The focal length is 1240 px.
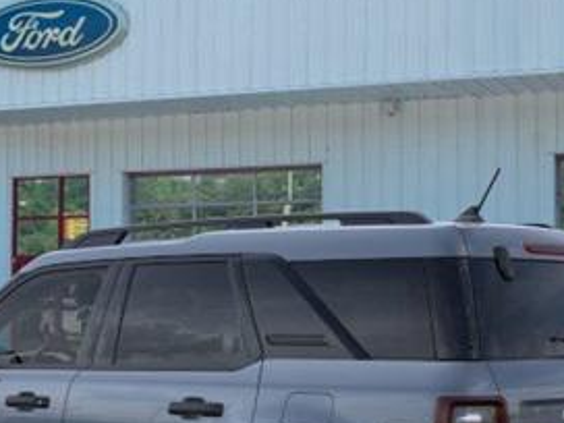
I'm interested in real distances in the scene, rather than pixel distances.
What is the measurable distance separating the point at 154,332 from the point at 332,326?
903mm

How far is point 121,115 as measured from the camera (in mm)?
20944

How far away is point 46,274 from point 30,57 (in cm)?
1518

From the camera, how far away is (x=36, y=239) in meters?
22.0

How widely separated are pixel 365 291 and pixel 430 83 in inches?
528

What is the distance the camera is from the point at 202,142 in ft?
68.4

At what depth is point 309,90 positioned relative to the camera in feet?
60.5

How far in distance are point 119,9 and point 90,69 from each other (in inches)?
41.6

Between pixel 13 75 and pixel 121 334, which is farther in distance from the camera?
pixel 13 75

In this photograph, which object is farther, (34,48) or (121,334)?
(34,48)

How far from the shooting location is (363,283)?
15.7 ft

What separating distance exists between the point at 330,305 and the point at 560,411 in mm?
953

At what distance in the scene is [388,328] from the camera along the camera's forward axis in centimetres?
463

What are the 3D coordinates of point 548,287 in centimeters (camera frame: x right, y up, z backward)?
(105, -30, -491)

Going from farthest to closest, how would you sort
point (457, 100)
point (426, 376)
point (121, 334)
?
point (457, 100)
point (121, 334)
point (426, 376)

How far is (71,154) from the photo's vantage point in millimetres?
21907

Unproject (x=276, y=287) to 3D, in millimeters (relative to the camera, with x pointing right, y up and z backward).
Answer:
(-21, -305, -5001)

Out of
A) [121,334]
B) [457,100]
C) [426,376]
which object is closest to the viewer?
[426,376]

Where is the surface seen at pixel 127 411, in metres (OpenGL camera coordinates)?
(-0.65, -0.83, -5.14)

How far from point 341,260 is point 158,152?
1654cm

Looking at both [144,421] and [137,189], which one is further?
[137,189]

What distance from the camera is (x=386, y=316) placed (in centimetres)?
465

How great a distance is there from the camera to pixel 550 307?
16.0ft
